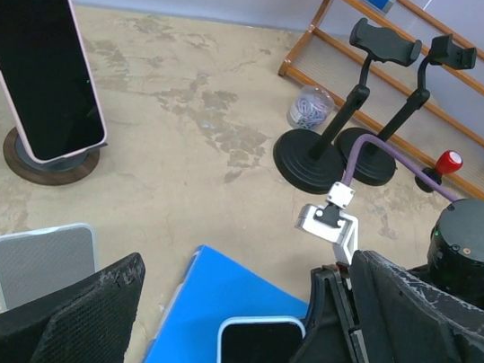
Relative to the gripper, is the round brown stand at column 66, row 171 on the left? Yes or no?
yes
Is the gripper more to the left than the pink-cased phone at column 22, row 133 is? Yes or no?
no
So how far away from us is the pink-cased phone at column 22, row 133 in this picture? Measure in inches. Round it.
approx. 13 inches
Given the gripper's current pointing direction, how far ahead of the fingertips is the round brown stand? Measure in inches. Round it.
approx. 8 inches
